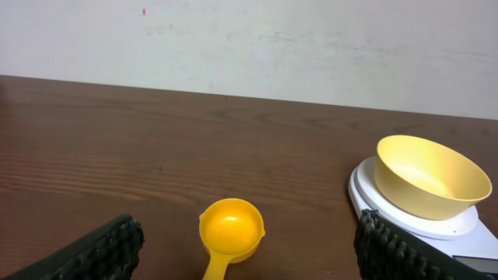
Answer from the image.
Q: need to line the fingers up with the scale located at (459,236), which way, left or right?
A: right
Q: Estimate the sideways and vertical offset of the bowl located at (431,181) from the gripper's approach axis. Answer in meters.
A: 0.239m to the right and 0.123m down
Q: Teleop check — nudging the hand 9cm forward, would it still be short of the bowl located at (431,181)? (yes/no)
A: yes
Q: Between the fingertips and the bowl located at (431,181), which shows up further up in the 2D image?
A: the bowl located at (431,181)
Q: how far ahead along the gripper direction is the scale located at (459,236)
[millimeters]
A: roughly 131mm
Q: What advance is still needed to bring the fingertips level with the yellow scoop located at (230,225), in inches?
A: roughly 5.5in
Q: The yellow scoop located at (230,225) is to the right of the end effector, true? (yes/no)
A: no
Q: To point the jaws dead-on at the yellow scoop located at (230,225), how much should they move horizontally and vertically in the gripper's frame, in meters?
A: 0.022m to the left and 0.137m down
